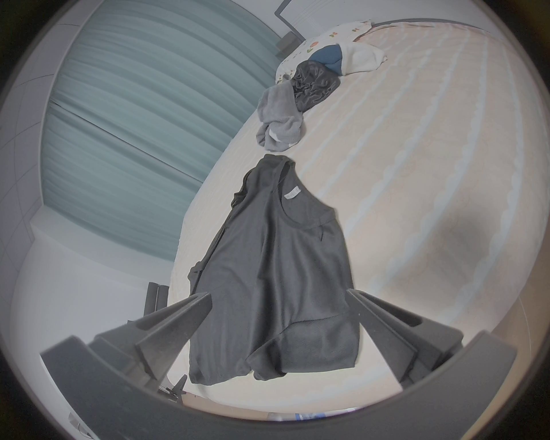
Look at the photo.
Q: Could you check if point x=408, y=251 is closer to the camera than 6 cm? Yes or no?
A: No.
Q: depth of point x=357, y=186
Roughly is fine.
A: About 19 cm.
Q: Guess how far point x=166, y=178 is from the lens. Roughly is fine.
A: About 137 cm.
Q: If you stretched a string from point x=266, y=316 straight to point x=408, y=193, how long would it be? Roughly is fine.
A: About 26 cm.
Q: Depth of point x=408, y=193 from the viewer? Roughly is fine.
A: About 14 cm.
Q: Range to point x=188, y=119? Roughly is fine.
A: About 110 cm.
Q: What is the distance between the camera and point x=301, y=220? Roughly is fine.
A: About 24 cm.
Q: Tell me the distance from the viewpoint to point x=266, y=316. Roughly is fine.
A: About 20 cm.
